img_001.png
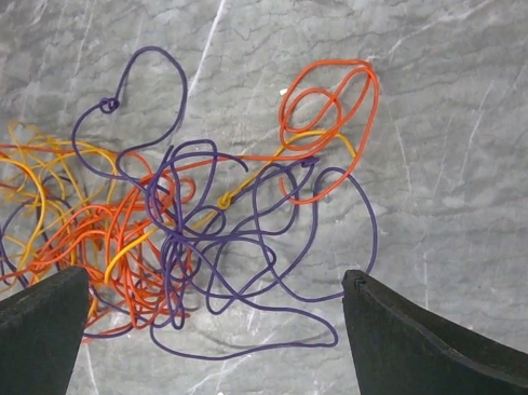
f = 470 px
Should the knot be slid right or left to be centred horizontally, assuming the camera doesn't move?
right
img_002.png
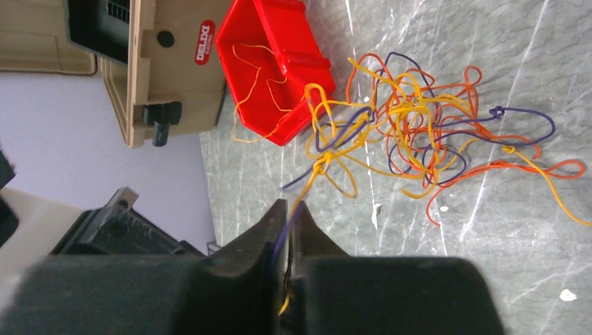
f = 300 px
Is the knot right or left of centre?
right
